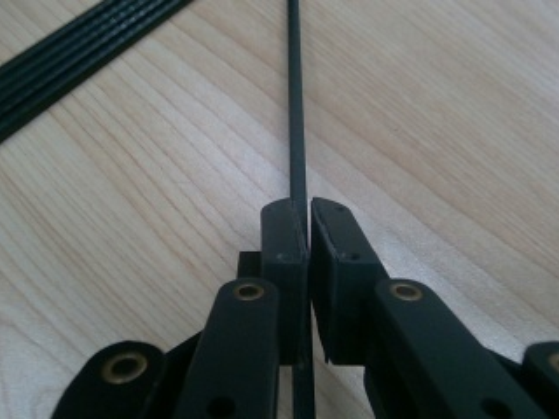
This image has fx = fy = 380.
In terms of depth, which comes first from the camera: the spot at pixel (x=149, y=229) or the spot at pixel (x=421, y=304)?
The spot at pixel (x=421, y=304)

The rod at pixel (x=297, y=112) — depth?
5.5 in

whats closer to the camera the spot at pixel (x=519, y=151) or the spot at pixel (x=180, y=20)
The spot at pixel (x=519, y=151)

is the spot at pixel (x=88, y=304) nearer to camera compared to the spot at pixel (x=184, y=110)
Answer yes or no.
Yes

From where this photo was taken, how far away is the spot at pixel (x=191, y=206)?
5.1 in

